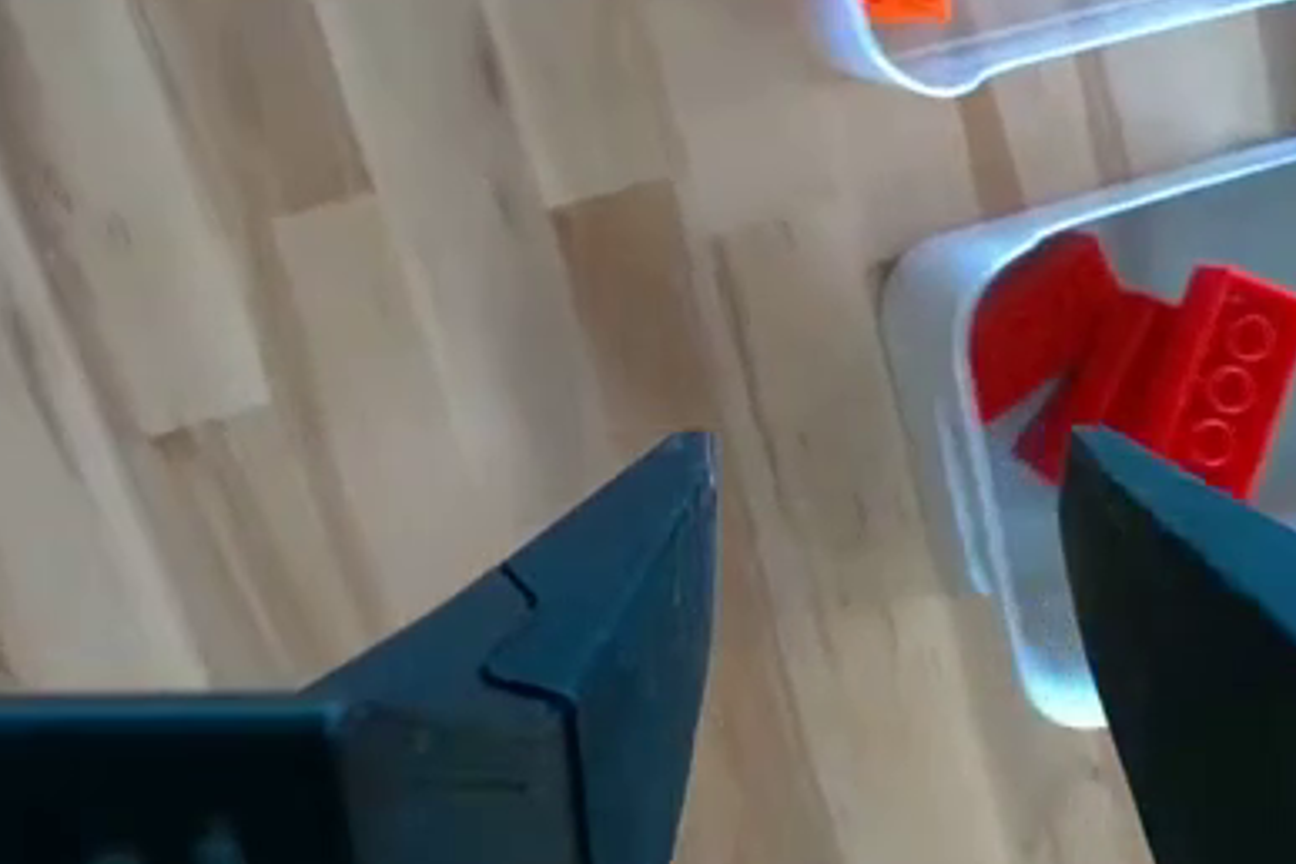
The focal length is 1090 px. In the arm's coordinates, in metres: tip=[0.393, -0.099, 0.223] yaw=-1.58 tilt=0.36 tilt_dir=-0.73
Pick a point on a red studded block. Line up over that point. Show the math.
Red studded block: at (1136, 316)
Where the gripper would land: (654, 276)
Error right in the image ≈ 0.142 m
Error up in the image ≈ -0.011 m
Image right, in the arm's axes = (cos(yaw), sin(yaw)) = (cos(-1.58), sin(-1.58)) = (-0.009, -1.000)
Image up, in the arm's axes = (-sin(yaw), cos(yaw)) = (1.000, -0.009)
Move = error right * image right + error up * image up = 0.142 * (-0.009, -1.000) + (-0.011) * (1.000, -0.009) = (-0.012, -0.142) m
Goal = tip + move = (0.393, -0.099) + (-0.012, -0.142) = (0.381, -0.241) m
Distance to move = sqrt((-0.012)^2 + (-0.142)^2) = 0.143 m
Already lined up (within 0.02 m)? 0.143 >= 0.02, so no
